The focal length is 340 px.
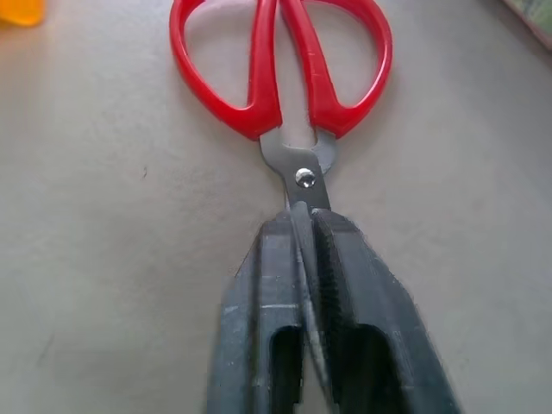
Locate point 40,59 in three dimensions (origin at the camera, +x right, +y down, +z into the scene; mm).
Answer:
(-82, -52, 117)

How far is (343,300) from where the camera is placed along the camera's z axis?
6.4cm

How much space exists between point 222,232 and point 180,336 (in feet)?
0.102

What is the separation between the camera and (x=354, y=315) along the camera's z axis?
60 mm

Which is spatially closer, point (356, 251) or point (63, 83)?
point (356, 251)

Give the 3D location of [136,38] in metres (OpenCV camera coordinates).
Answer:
(-0.051, -0.063, 0.124)

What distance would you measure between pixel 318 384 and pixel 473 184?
0.287 feet

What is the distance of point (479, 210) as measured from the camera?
0.382 ft

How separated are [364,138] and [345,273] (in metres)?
0.068

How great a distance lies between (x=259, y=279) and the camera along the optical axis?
0.221 ft

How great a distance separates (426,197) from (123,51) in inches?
4.68

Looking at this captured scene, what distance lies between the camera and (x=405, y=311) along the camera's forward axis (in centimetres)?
6.2

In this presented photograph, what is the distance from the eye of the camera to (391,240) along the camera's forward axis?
0.109m

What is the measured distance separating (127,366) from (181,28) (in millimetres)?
111

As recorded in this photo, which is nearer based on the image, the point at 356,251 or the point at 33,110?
the point at 356,251

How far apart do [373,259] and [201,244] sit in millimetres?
51

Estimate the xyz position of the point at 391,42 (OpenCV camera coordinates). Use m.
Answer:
(0.045, -0.064, 0.131)

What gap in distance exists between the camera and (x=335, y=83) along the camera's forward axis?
0.417ft

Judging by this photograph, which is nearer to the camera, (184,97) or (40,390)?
(40,390)

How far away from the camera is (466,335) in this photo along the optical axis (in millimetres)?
101

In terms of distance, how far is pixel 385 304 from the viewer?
0.062 metres
